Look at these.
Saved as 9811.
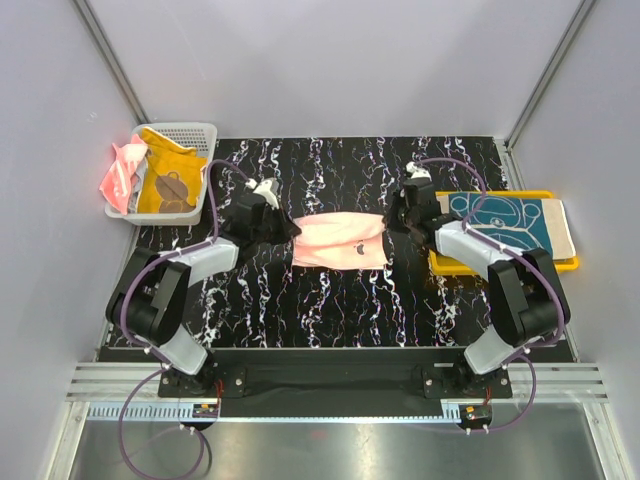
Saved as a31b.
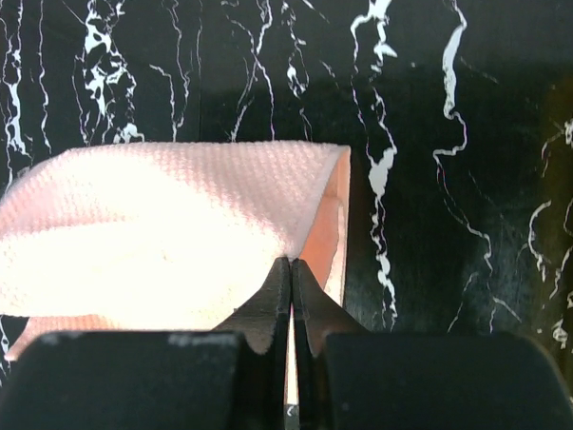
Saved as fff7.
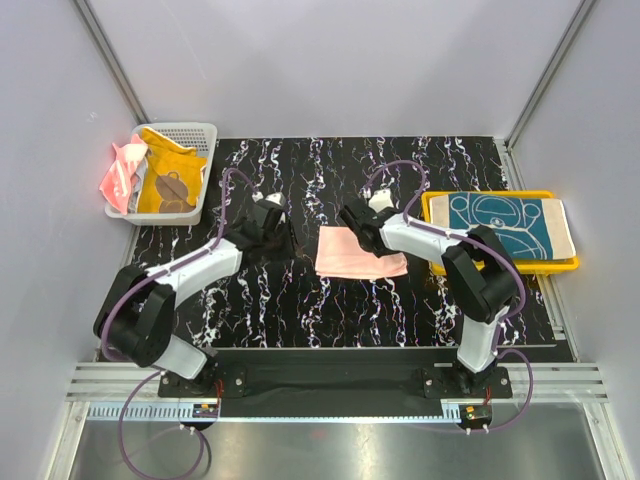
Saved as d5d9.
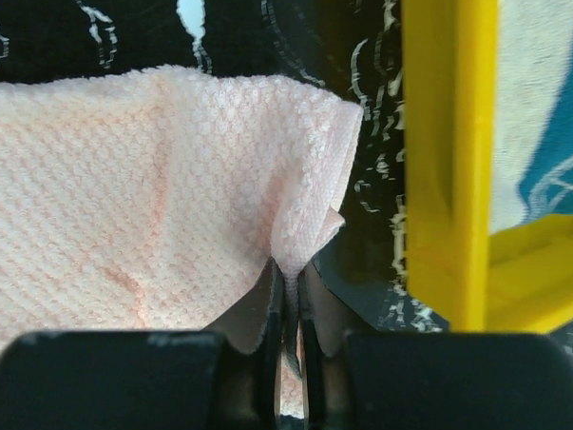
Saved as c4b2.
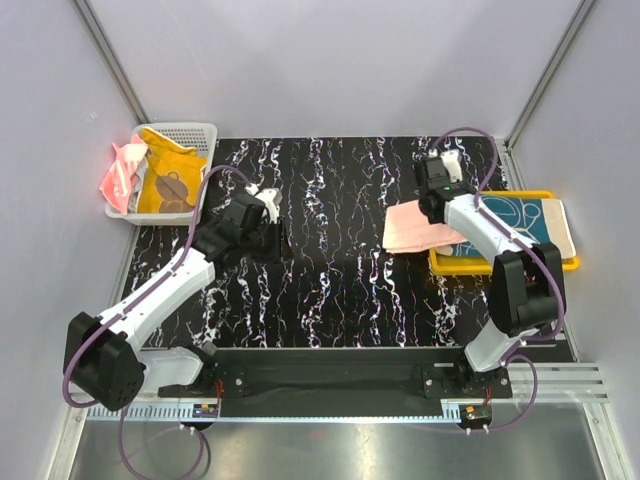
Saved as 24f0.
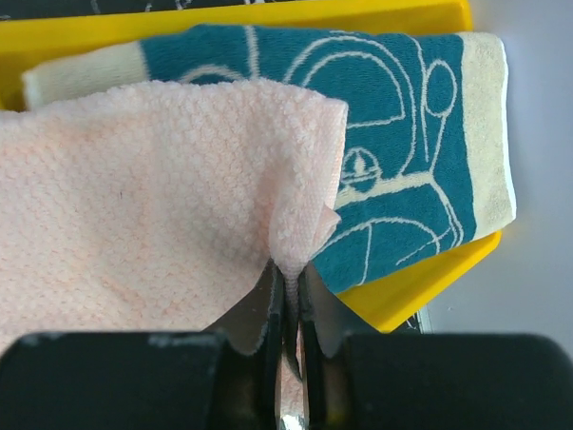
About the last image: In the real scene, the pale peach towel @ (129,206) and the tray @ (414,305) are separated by 245 millimeters, point to point.
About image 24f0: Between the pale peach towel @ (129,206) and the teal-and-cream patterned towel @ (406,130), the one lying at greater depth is the teal-and-cream patterned towel.
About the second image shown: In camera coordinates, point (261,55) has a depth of 242 millimeters.
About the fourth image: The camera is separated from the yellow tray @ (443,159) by 183 millimeters.
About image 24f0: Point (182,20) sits 190 millimeters from the camera.
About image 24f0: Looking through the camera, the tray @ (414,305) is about 306 millimeters away.
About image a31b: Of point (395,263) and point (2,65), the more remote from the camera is point (2,65).
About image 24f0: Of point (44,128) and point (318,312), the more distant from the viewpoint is point (44,128).
